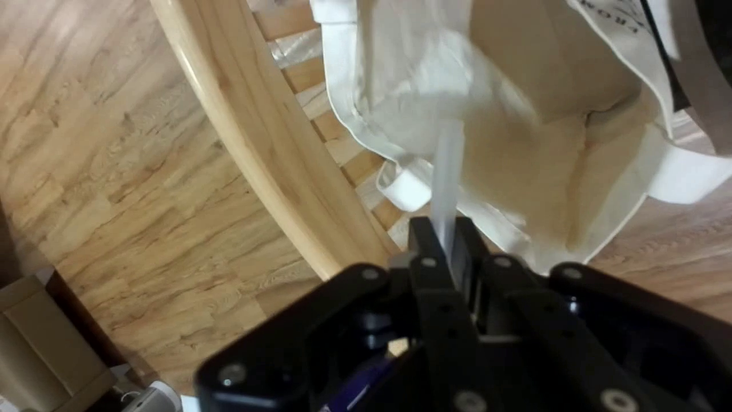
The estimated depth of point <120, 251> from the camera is 6.9 feet.
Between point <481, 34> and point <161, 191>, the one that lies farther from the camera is point <161, 191>.
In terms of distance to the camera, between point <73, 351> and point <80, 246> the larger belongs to point <73, 351>.
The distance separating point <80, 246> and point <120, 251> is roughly 1.0 feet.
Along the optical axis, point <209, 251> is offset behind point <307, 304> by 5.7 feet.
